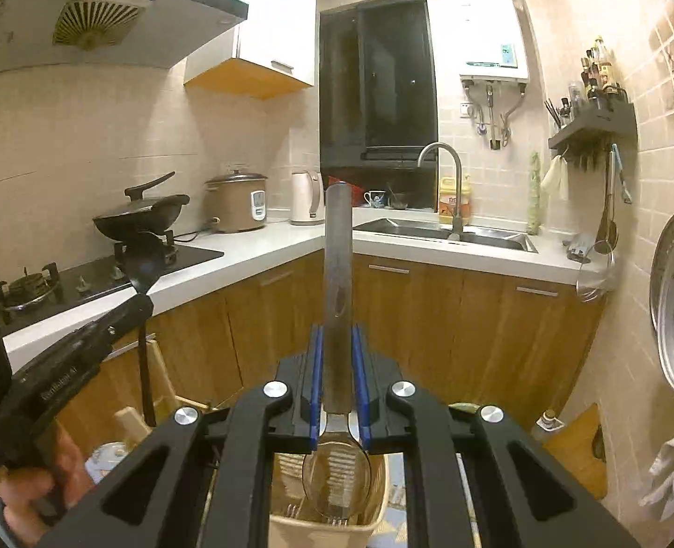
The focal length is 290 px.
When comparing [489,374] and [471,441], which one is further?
[489,374]

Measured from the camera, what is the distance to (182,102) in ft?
3.167

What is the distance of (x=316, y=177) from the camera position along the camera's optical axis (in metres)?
1.194

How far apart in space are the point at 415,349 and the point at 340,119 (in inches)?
52.57

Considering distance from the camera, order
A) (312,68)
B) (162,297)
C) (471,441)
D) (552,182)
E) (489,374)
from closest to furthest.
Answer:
1. (471,441)
2. (162,297)
3. (552,182)
4. (489,374)
5. (312,68)

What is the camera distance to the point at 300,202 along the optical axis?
1.226 metres

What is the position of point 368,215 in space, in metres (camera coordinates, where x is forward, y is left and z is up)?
(1.403, -0.156, 0.290)

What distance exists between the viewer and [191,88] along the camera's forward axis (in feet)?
3.212

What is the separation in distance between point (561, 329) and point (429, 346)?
0.478 meters

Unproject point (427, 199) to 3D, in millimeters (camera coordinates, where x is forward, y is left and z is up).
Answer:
(1419, -473, 387)

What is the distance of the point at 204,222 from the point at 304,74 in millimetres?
842

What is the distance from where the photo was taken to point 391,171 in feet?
4.821

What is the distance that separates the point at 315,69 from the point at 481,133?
0.887m

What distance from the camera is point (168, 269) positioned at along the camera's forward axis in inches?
25.64

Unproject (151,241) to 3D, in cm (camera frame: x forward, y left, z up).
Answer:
(18.4, 14.0, 2.4)

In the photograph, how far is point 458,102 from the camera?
1139 mm

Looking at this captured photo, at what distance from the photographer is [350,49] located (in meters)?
1.355

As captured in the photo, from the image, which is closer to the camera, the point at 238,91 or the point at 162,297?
the point at 162,297

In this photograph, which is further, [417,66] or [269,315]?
[417,66]

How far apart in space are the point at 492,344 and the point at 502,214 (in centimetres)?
68.5

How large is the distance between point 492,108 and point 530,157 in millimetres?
290

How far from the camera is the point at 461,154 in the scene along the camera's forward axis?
1224mm

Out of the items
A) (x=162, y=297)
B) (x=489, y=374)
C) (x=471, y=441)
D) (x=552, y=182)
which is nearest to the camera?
(x=471, y=441)
